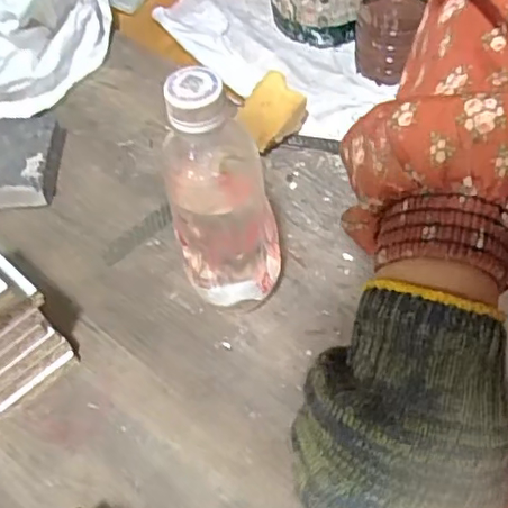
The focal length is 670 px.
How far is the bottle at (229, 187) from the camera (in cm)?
39.8
